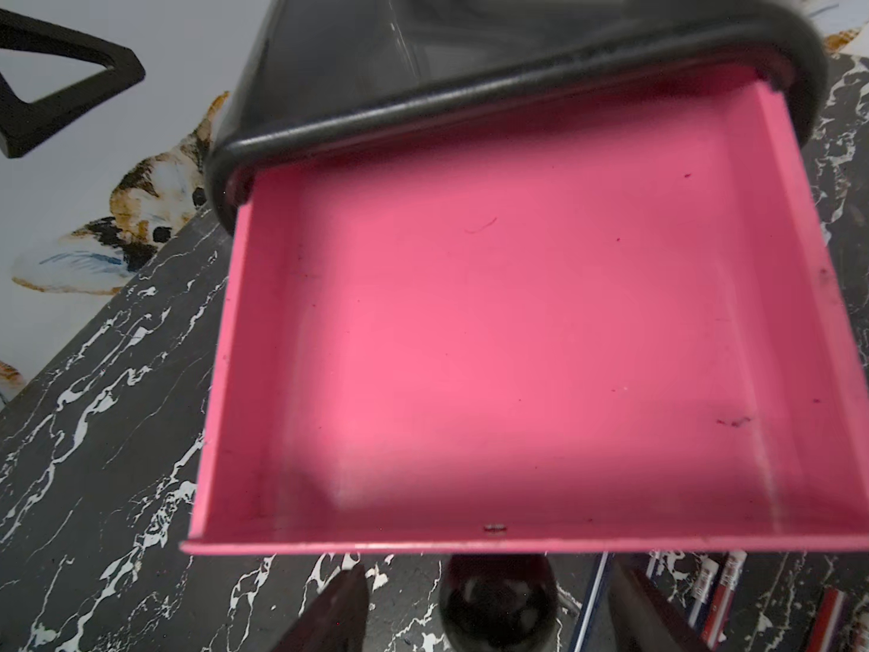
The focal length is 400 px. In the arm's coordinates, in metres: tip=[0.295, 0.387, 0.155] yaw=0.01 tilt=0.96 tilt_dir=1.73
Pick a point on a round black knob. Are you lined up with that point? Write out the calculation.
Round black knob: pixel (497, 591)
Going straight down, the gripper lands at: (493, 589)
Gap right in the image ≈ 0.001 m
Gap up in the image ≈ 0.000 m
Image right, in the arm's axes = (cos(yaw), sin(yaw)) = (cos(0.01), sin(0.01)) = (1.000, 0.010)
Image up, in the arm's axes = (-sin(yaw), cos(yaw)) = (-0.010, 1.000)
Move = gap right × image right + gap up × image up = 0.001 × (1.000, 0.010) + 0.000 × (-0.010, 1.000) = (0.001, 0.000) m
Target = tip + move = (0.295, 0.387) + (0.001, 0.000) = (0.296, 0.387) m
Length of the move = √(0.001² + 0.000²) = 0.001 m
Lined up (within 0.02 m)? 0.001 < 0.02, so yes
